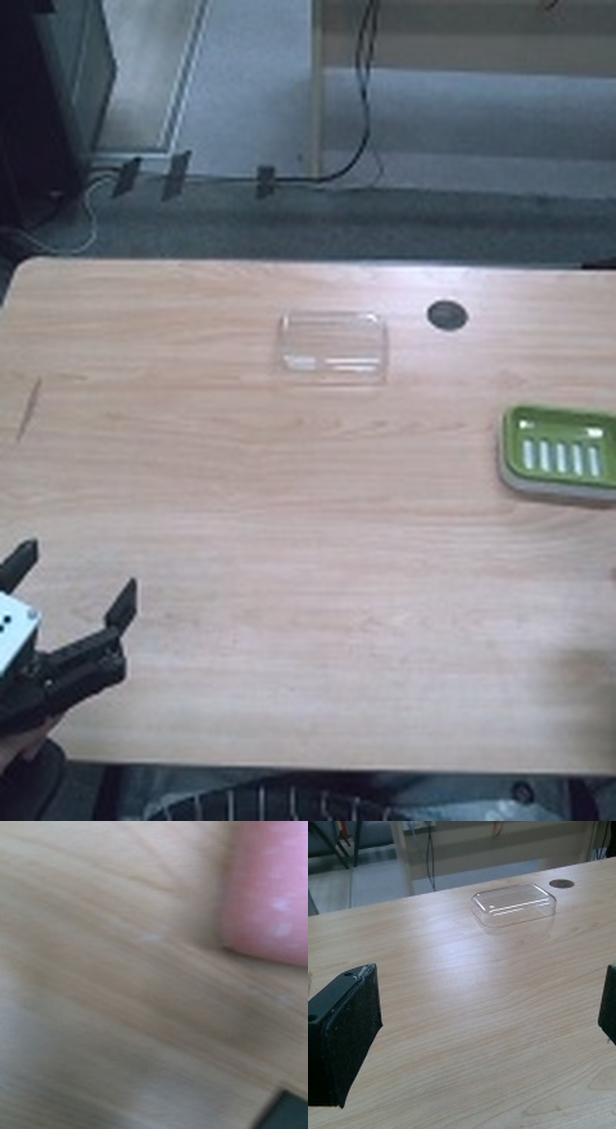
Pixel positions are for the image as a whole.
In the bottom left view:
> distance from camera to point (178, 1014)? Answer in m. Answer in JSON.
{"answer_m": 0.120}
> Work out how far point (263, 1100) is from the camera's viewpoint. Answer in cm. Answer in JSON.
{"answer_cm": 13.1}
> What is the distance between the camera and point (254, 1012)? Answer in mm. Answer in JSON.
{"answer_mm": 122}
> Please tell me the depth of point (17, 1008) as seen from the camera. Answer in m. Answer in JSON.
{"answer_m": 0.114}
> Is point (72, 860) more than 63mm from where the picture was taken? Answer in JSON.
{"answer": true}
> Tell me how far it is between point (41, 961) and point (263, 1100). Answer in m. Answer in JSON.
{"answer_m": 0.084}
